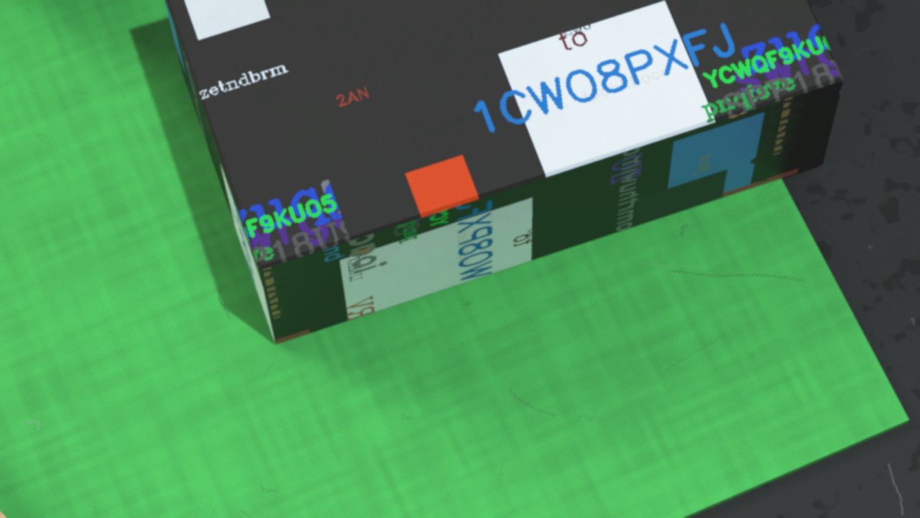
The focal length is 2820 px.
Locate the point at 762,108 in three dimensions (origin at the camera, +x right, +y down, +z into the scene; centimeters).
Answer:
(8.2, -4.0, 76.0)

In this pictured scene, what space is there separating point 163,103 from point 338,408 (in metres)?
0.108

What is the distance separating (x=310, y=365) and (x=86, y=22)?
128mm

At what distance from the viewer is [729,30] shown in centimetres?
76.7

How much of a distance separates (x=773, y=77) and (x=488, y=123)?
7.8cm

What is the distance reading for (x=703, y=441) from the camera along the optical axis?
2.567 ft

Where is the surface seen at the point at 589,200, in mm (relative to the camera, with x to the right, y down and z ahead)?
(36, -16, 777)

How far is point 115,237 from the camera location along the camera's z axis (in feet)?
2.653

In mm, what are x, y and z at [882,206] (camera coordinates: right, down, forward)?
(122, -15, 811)

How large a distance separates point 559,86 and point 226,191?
0.101 meters

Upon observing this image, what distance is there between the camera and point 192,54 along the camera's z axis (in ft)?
2.515

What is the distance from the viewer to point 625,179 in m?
0.772

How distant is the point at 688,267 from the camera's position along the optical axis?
802 millimetres

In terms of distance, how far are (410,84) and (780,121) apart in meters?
0.102

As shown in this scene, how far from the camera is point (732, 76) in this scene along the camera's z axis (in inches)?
29.98

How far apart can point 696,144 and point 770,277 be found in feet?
0.179

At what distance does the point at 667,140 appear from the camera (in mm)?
758

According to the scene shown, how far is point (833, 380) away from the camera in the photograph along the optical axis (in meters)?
0.789
